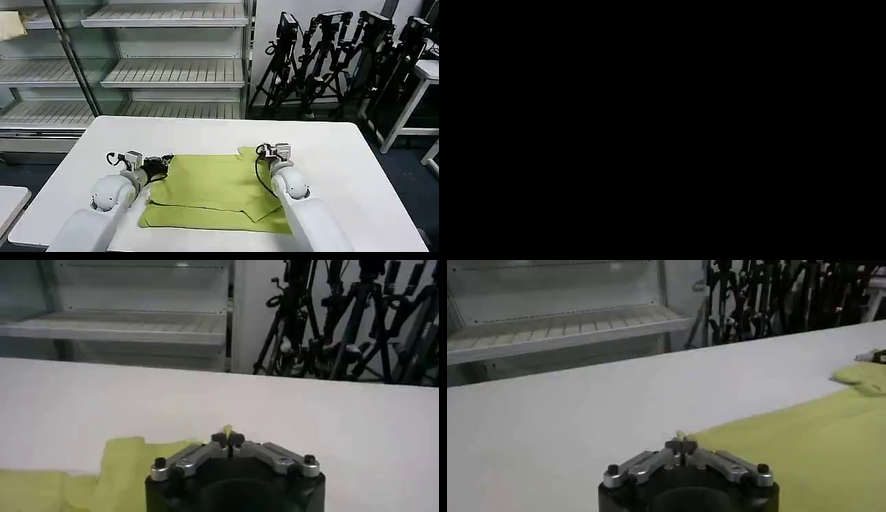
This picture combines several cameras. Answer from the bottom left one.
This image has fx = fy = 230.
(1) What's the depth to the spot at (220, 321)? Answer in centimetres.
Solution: 100.2
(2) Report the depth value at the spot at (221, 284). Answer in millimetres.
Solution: 1071
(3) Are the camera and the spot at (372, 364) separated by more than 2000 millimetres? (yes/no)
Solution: No
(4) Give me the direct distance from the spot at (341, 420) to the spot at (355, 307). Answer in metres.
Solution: 0.805
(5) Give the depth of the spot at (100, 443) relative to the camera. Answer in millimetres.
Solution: 222
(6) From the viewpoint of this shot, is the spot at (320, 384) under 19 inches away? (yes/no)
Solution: Yes
